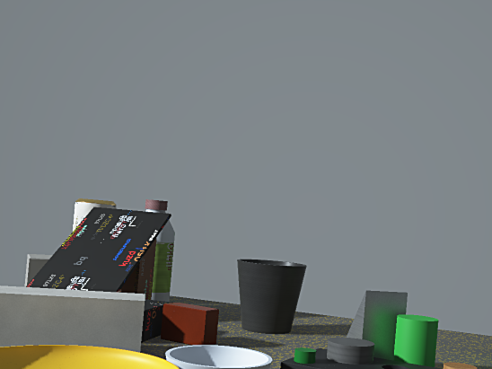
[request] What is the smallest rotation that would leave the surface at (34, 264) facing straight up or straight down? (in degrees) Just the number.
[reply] 89
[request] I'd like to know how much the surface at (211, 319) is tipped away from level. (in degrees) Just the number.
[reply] 90
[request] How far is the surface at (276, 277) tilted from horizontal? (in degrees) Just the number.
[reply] 81
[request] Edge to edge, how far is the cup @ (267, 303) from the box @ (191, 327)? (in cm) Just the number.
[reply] 8.7
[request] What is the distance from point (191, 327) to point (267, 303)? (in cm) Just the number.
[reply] 11.7
